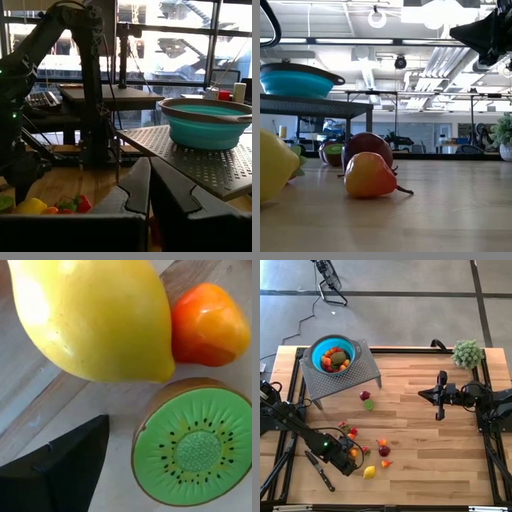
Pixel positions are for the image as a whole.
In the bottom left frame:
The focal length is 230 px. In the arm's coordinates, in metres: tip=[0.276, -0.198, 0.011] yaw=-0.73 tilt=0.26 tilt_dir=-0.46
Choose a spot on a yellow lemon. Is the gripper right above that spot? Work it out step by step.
Yellow lemon: at (94, 319)
Spot straight below the gripper: (175, 427)
Offset right in the picture ≈ -0.034 m
Offset up in the picture ≈ 0.049 m
Picture right, in the arm's axes = (cos(yaw), sin(yaw)) = (cos(-0.73), sin(-0.73)) = (0.745, -0.667)
Picture up, in the arm's axes = (-sin(yaw), cos(yaw)) = (0.667, 0.745)
Move = offset right · picture right + offset up · picture up = -0.034 · (0.745, -0.667) + 0.049 · (0.667, 0.745) = (0.007, 0.059) m
New position = tip + move = (0.276, -0.198) + (0.007, 0.059) = (0.283, -0.139) m
Distance to move = √(0.007² + 0.059²) = 0.059 m
Lined up (within 0.02 m)? 0.059 ≥ 0.02, so no
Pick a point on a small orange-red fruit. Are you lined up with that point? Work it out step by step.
Small orange-red fruit: at (210, 324)
Spot straight below the gripper: (175, 427)
Offset right in the picture ≈ 0.002 m
Offset up in the picture ≈ 0.047 m
Picture right, in the arm's axes = (cos(yaw), sin(yaw)) = (cos(-0.73), sin(-0.73)) = (0.745, -0.667)
Picture up, in the arm's axes = (-sin(yaw), cos(yaw)) = (0.667, 0.745)
Move = offset right · picture right + offset up · picture up = 0.002 · (0.745, -0.667) + 0.047 · (0.667, 0.745) = (0.033, 0.034) m
New position = tip + move = (0.276, -0.198) + (0.033, 0.034) = (0.309, -0.164) m
Distance to move = √(0.033² + 0.034²) = 0.047 m
Lined up (within 0.02 m)? 0.047 ≥ 0.02, so no
